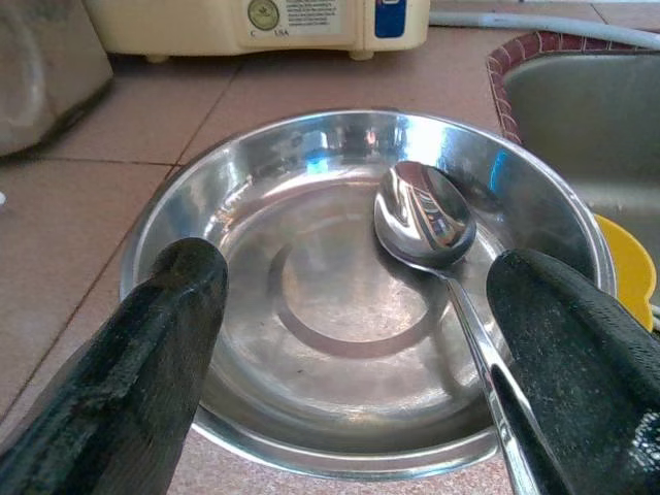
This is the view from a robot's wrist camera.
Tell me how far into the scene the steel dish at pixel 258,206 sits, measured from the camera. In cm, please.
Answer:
19.8
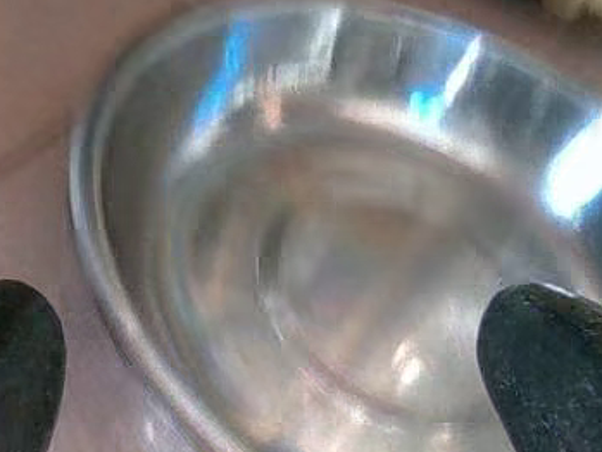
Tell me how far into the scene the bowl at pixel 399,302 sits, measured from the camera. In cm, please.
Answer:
18.3
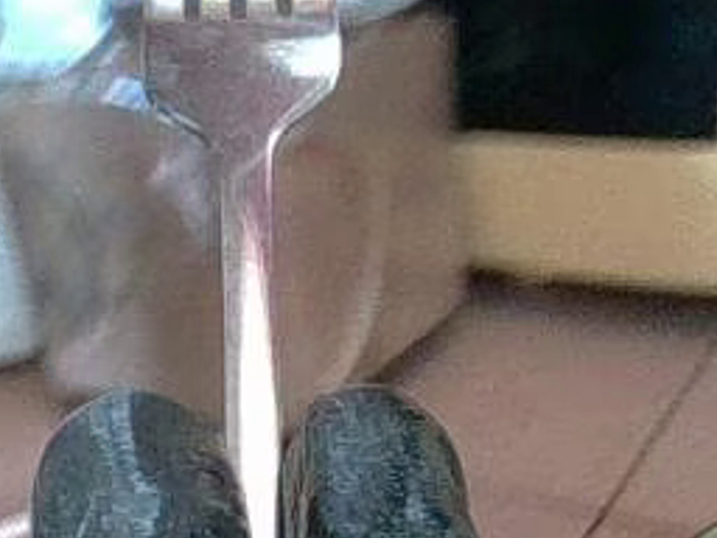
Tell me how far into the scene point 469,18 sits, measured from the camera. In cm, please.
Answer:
36.2
